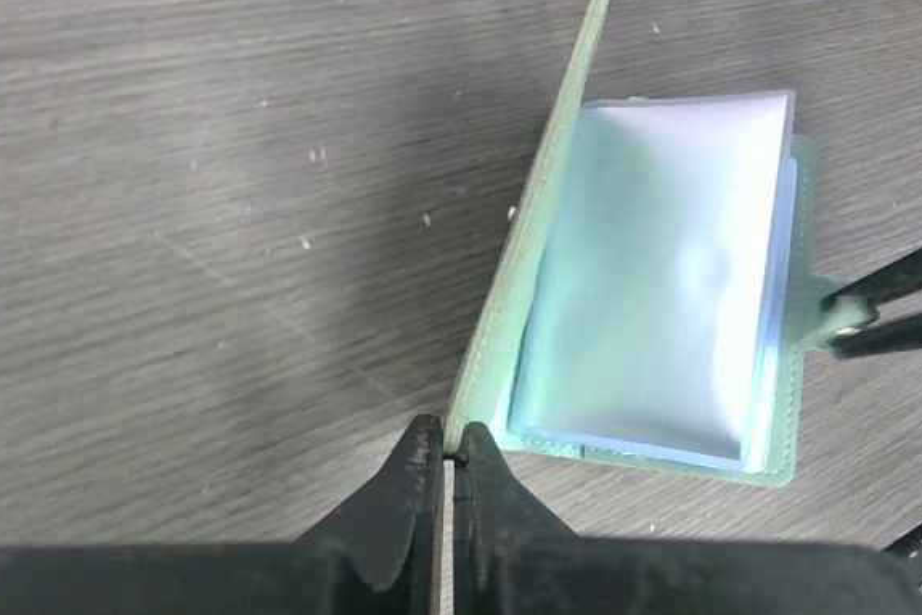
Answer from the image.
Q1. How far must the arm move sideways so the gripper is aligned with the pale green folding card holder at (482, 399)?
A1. 8 mm to the right

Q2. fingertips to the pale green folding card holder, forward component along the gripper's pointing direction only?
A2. 7 mm

